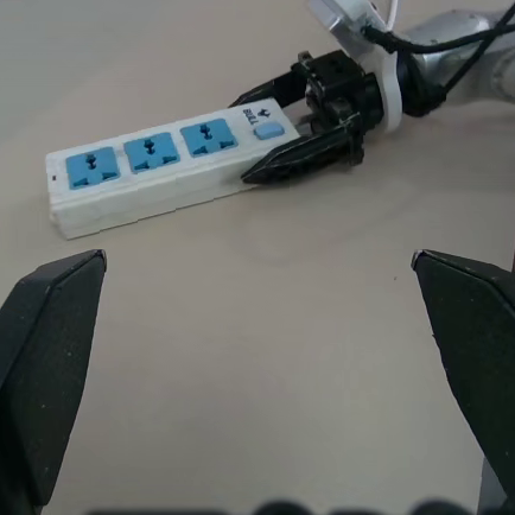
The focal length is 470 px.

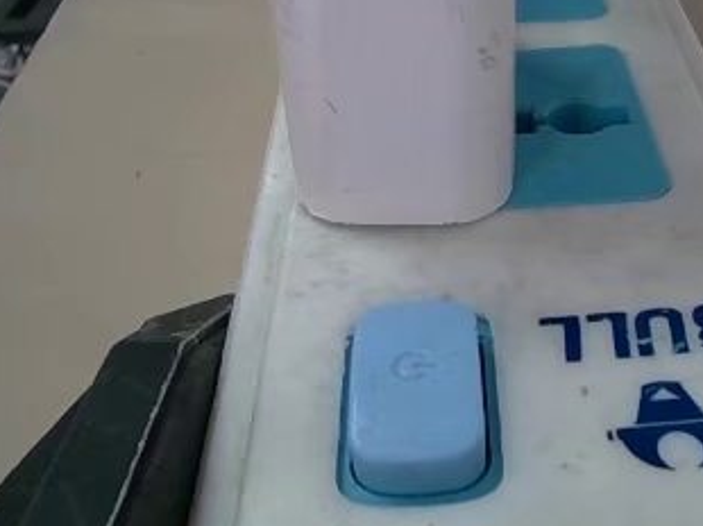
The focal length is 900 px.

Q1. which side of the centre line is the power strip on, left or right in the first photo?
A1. Left.

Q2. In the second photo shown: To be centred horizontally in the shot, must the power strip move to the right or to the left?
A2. Left.

